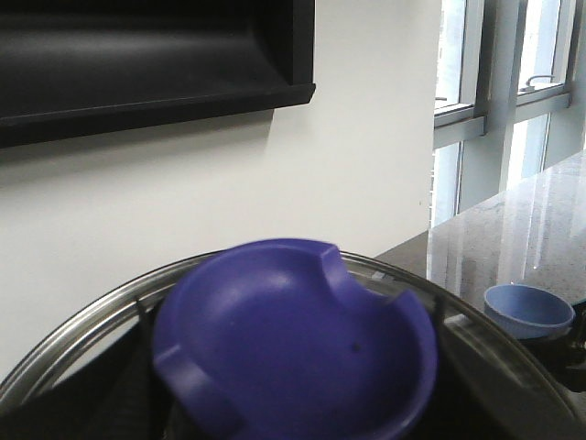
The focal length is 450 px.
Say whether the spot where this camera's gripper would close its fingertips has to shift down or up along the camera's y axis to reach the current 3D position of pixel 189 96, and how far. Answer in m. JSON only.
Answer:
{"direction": "up", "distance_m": 0.136}

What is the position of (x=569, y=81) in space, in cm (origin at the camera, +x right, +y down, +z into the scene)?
(121.6, -52.9, 200.4)

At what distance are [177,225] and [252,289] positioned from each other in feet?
1.43

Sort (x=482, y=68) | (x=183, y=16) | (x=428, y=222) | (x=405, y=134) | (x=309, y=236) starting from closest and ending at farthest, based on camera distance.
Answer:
(x=183, y=16) → (x=309, y=236) → (x=405, y=134) → (x=428, y=222) → (x=482, y=68)

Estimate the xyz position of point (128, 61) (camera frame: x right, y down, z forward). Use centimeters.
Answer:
(-15.3, -12.9, 42.1)

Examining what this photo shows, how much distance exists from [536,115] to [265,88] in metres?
1.70

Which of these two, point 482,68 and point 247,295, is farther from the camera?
point 482,68

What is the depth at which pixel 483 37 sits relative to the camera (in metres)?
1.45

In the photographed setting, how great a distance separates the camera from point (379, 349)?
101 mm

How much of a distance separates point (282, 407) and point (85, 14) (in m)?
0.42

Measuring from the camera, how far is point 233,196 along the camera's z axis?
57.7 centimetres

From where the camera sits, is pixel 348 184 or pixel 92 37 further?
pixel 348 184

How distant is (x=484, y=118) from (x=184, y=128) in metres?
1.31

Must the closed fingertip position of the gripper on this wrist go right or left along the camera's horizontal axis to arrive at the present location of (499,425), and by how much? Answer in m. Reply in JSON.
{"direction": "right", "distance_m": 0.035}

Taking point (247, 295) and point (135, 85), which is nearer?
point (247, 295)

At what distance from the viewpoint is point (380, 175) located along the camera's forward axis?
2.520ft

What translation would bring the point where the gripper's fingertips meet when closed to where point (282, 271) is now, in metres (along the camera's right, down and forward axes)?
(-0.003, -0.014, 0.003)

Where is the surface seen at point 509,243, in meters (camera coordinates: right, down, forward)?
(0.400, 0.077, 0.842)

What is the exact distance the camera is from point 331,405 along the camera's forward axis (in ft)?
0.31

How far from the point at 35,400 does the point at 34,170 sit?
16.21 inches

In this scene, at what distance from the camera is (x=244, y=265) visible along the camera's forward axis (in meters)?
0.12

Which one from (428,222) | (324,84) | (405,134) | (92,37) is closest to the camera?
(92,37)

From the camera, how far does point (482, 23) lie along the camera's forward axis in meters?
1.44

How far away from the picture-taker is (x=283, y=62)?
51.6cm

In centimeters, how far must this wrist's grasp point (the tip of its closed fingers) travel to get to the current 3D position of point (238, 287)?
1.8

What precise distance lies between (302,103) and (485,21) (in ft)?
3.85

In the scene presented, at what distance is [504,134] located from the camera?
4.997ft
